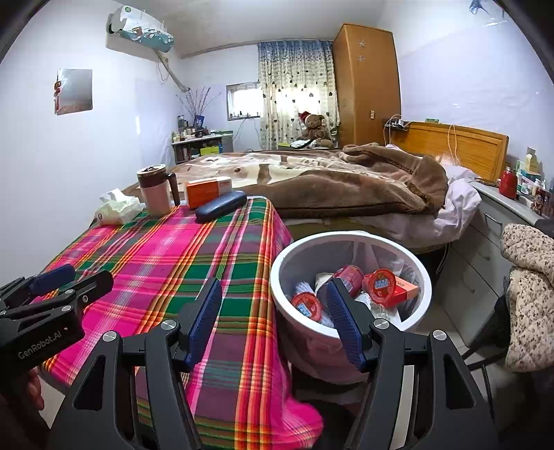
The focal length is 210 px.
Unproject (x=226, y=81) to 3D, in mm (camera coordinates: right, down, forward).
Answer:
(-621, -2051, 2400)

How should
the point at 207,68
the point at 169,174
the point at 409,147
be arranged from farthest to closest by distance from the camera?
the point at 207,68, the point at 409,147, the point at 169,174

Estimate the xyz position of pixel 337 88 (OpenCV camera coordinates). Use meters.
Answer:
(0.846, -1.829, 2.231)

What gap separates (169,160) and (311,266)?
258.7cm

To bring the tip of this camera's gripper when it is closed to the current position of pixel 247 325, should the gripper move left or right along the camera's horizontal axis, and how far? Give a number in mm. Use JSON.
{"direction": "left", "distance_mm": 28}

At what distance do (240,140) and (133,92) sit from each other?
5.356ft

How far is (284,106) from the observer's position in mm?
2476

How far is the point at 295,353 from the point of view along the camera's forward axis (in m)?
0.256

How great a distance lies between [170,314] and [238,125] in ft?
9.596

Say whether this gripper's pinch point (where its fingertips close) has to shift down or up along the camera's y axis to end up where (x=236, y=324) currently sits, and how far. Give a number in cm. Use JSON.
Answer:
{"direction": "down", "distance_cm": 7.1}

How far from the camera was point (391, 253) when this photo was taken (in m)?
0.339

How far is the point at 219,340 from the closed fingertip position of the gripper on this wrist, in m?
0.124

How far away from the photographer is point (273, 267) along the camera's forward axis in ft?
1.020

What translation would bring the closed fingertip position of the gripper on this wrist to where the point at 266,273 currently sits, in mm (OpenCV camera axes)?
(-9, 28, 180)

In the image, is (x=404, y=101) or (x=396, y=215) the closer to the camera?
(x=396, y=215)

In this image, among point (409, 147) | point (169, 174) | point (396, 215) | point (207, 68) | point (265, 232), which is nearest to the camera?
point (265, 232)

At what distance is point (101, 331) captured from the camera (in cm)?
19.1

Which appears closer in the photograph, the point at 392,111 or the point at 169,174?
the point at 169,174

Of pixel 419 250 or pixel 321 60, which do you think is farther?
pixel 321 60

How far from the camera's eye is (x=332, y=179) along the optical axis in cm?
81.9

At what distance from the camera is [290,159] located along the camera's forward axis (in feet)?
5.109

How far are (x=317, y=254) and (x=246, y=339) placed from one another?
224mm

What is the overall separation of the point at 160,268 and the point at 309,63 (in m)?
3.002

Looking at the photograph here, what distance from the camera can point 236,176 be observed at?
113.0cm

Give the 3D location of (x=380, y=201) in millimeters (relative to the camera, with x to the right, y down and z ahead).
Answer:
(380, -98, 672)

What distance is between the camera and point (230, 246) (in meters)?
0.373

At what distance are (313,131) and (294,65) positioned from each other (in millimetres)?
978
